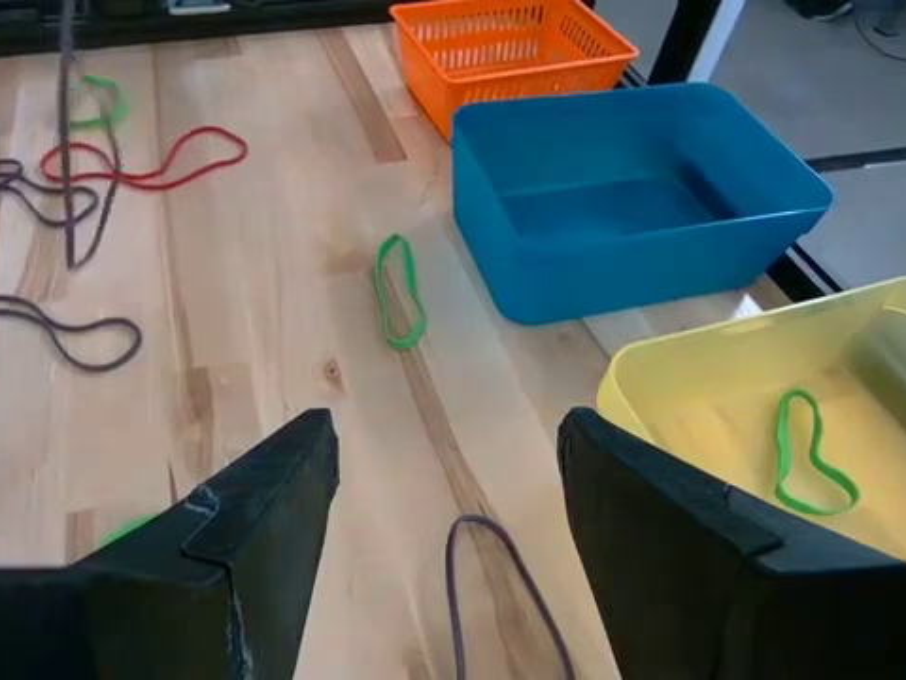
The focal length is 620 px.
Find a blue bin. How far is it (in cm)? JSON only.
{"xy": [635, 197], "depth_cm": 41.5}
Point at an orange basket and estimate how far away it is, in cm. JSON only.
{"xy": [491, 50], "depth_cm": 50.1}
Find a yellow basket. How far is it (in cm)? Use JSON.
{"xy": [889, 348], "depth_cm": 30.7}
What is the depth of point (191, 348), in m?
0.32
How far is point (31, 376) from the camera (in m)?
0.30
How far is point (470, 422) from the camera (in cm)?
30.1
